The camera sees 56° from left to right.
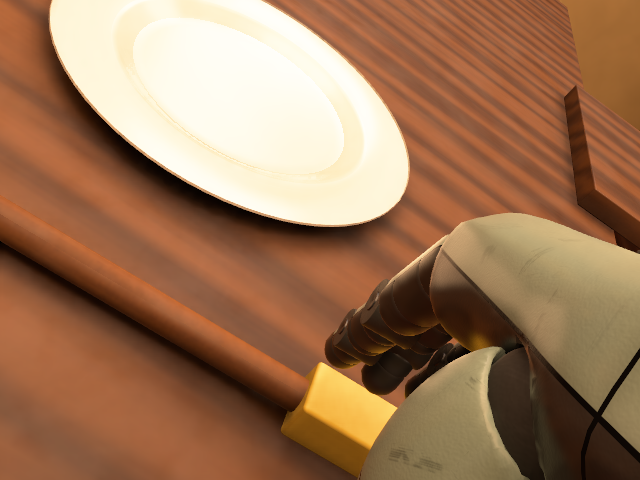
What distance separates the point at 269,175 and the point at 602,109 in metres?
0.63

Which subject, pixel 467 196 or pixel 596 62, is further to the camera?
pixel 596 62

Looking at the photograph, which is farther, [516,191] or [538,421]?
[516,191]

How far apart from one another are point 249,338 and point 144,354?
53 millimetres

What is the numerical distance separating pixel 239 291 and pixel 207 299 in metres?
0.02

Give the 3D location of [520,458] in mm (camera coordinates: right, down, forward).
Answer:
(27, 30, 82)

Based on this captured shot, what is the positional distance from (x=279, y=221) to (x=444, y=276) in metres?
0.23

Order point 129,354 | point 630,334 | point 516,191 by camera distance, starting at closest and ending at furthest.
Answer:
point 630,334 < point 129,354 < point 516,191

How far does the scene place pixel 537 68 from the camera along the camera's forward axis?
0.88m

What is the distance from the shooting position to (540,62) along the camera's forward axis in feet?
2.98

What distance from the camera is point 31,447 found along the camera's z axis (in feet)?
0.68

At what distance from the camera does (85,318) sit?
249 millimetres

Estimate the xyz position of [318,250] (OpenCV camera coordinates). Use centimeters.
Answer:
(-0.1, 0.6, 35.5)

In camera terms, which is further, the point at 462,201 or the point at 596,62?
the point at 596,62

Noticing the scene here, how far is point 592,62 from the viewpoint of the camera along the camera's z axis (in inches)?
128.59

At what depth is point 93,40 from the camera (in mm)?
351

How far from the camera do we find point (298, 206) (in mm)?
348

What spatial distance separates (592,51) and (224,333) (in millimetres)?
3503

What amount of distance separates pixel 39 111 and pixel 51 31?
5.3 cm

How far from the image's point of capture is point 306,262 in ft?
1.12

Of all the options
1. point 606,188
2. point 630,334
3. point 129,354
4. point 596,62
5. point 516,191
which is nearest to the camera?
point 630,334

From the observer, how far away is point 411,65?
2.055 feet

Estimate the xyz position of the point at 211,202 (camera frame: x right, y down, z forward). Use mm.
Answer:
(-60, -21, 334)
